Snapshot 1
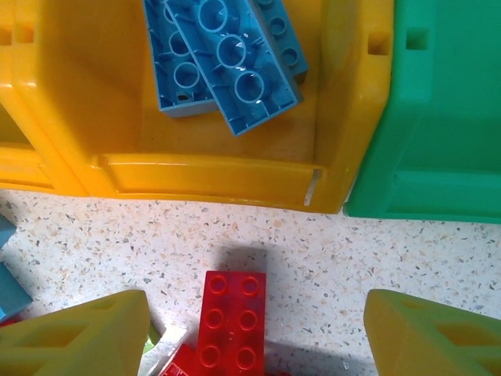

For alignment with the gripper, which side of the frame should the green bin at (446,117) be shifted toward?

left

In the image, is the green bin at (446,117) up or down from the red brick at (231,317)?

up

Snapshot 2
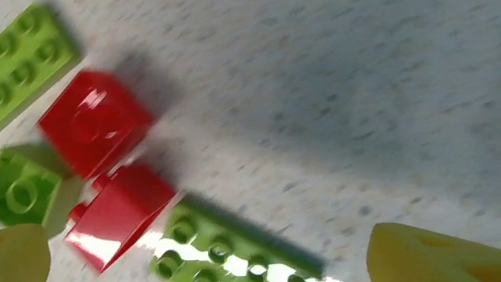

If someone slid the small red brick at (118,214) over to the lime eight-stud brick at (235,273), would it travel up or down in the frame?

down

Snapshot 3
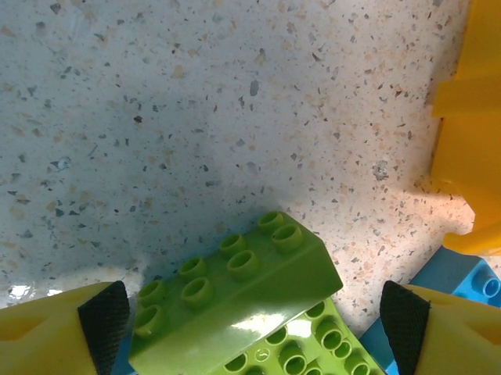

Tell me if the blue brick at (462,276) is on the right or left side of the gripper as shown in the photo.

right

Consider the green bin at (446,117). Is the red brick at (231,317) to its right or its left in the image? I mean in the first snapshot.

left

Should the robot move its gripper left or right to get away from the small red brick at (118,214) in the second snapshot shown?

right

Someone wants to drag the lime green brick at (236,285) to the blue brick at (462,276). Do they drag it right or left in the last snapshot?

right

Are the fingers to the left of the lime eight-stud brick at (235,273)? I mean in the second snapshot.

Yes.

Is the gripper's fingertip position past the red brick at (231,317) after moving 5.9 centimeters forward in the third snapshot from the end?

Yes.

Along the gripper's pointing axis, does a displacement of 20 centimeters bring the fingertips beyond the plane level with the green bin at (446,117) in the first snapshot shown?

Yes.

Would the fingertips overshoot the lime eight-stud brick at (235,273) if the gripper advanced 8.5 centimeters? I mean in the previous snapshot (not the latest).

Yes.

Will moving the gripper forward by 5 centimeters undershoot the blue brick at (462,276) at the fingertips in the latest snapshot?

No.

